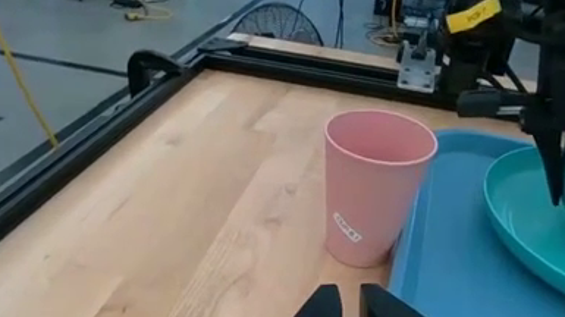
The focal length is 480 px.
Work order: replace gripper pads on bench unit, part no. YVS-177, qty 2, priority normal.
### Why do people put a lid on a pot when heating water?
The lid traps heat and steam, so the water boils faster.

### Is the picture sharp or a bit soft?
A bit soft

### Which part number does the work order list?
YVS-177

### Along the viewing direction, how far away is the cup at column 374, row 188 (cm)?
around 33.0 cm

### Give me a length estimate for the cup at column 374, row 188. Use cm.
around 12.0 cm

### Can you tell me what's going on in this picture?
A pink cup stands on a wooden tabletop beside a blue tray holding a teal dish, with black robotic equipment around it.

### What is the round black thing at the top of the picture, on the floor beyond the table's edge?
A fan

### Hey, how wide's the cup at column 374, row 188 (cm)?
around 6.7 cm

